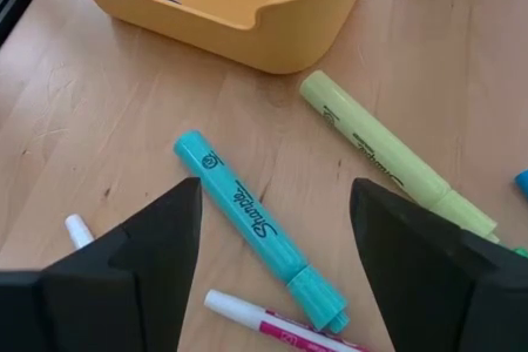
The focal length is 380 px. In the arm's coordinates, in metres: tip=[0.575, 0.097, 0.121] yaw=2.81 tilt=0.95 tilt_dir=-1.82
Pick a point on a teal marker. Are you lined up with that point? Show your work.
Teal marker: pixel (320, 299)
Going straight down, the gripper lands at: (280, 276)
Gap right in the image ≈ 0.017 m
Gap up in the image ≈ -0.011 m
Image right, in the arm's axes = (cos(yaw), sin(yaw)) = (cos(2.81), sin(2.81)) = (-0.946, 0.326)
Image up, in the arm's axes = (-sin(yaw), cos(yaw)) = (-0.326, -0.946)
Move = gap right × image right + gap up × image up = 0.017 × (-0.946, 0.326) + (-0.011) × (-0.326, -0.946) = (-0.012, 0.016) m
New position = tip + move = (0.575, 0.097) + (-0.012, 0.016) = (0.563, 0.113) m
Length of the move = √((-0.012)² + 0.016²) = 0.02000 m
Lined up (within 0.02 m)? 0.02000 ≥ 0.02, so no
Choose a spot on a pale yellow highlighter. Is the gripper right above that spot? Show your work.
Pale yellow highlighter: pixel (396, 160)
Going straight down, the gripper lands at: (280, 276)
Gap right in the image ≈ 0.060 m
Gap up in the image ≈ 0.052 m
Image right, in the arm's axes = (cos(yaw), sin(yaw)) = (cos(2.81), sin(2.81)) = (-0.946, 0.326)
Image up, in the arm's axes = (-sin(yaw), cos(yaw)) = (-0.326, -0.946)
Move = gap right × image right + gap up × image up = 0.060 × (-0.946, 0.326) + 0.052 × (-0.326, -0.946) = (-0.074, -0.030) m
New position = tip + move = (0.575, 0.097) + (-0.074, -0.030) = (0.501, 0.067) m
Length of the move = √((-0.074)² + (-0.030)²) = 0.080 m
Lined up (within 0.02 m)? 0.080 ≥ 0.02, so no
